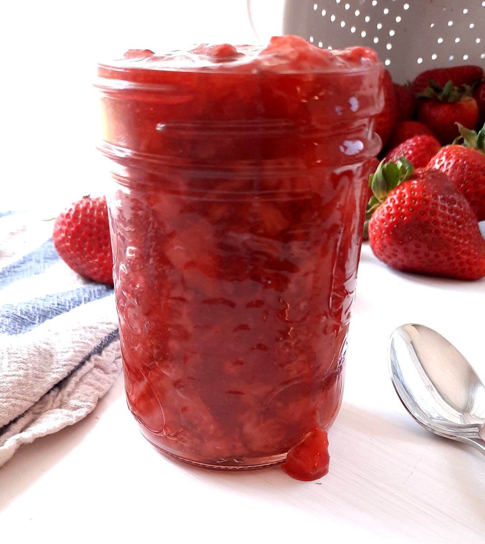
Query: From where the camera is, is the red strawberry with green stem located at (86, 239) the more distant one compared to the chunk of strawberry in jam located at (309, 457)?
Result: yes
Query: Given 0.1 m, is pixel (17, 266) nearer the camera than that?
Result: no
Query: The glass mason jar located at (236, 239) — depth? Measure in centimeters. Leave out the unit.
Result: 19.0
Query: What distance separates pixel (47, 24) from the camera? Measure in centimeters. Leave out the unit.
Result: 41.6
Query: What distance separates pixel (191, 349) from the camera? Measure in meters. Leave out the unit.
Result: 0.202
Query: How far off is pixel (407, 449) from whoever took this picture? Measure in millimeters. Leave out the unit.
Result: 220
